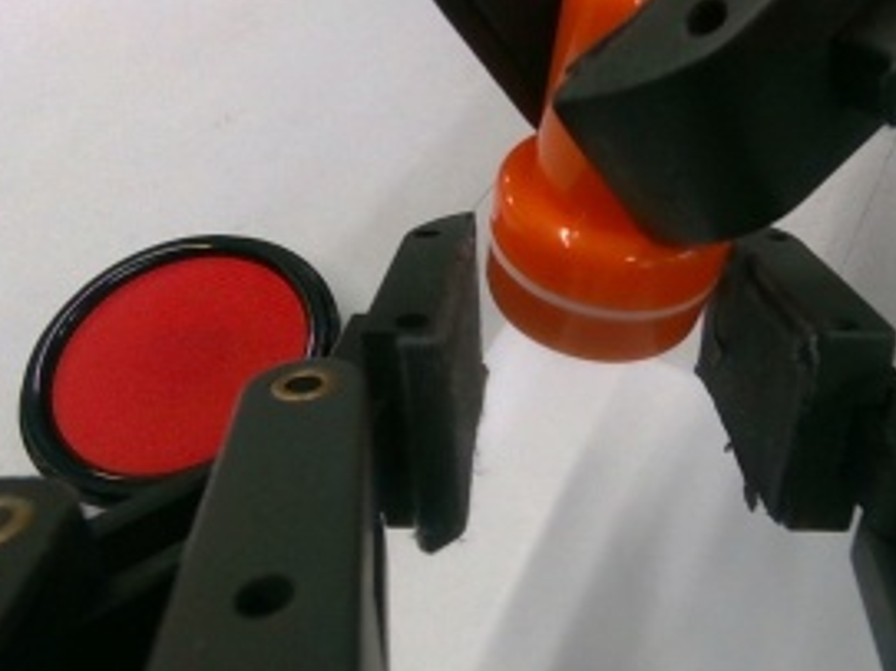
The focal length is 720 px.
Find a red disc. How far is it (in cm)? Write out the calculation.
Position in the image: (196, 325)
Edges: (85, 457), (257, 265)
Size in pixels = √((257 − 85)² + (457 − 265)²) = 258 px
Actual size ≈ 5.4 cm
Distance from the camera = focal length × actual size / size in pixels = 720 × 5.4 / 258 = 15.1 cm
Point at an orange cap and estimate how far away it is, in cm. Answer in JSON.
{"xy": [600, 289], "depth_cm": 7.1}
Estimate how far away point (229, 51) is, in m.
0.235
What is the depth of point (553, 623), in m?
0.137
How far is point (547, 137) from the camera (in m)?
0.068
